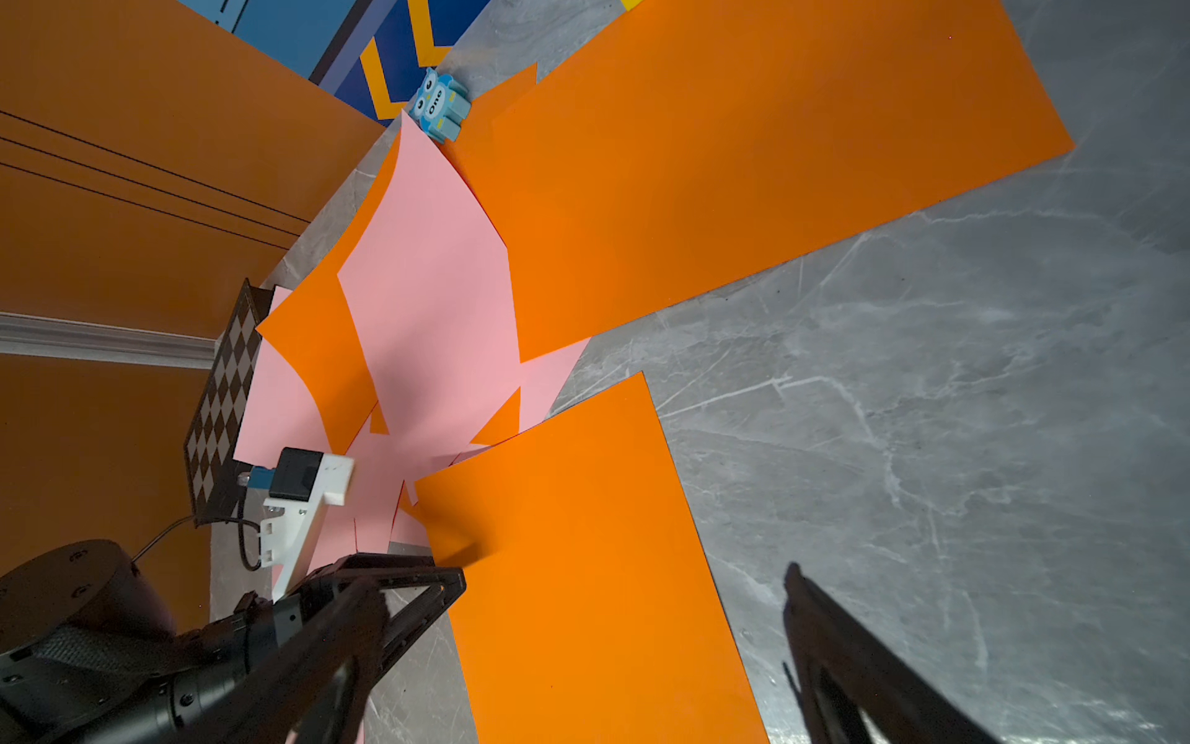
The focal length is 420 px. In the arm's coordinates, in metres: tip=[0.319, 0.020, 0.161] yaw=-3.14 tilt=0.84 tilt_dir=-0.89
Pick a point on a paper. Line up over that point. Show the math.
Paper: at (592, 633)
Going straight down, the gripper lands at: (753, 508)
Offset right in the image ≈ -0.102 m
Offset up in the image ≈ -0.082 m
Image right, in the arm's axes = (cos(yaw), sin(yaw)) = (cos(-3.14), sin(-3.14)) = (-1.000, -0.002)
Image up, in the arm's axes = (-sin(yaw), cos(yaw)) = (0.002, -1.000)
Move = offset right × image right + offset up × image up = -0.102 × (-1.000, -0.002) + (-0.082) × (0.002, -1.000) = (0.102, 0.082) m
Goal = tip + move = (0.319, 0.020) + (0.102, 0.082) = (0.421, 0.102) m
Distance to move = √(0.102² + 0.082²) = 0.131 m
Already lined up (within 0.02 m)? 0.131 ≥ 0.02, so no
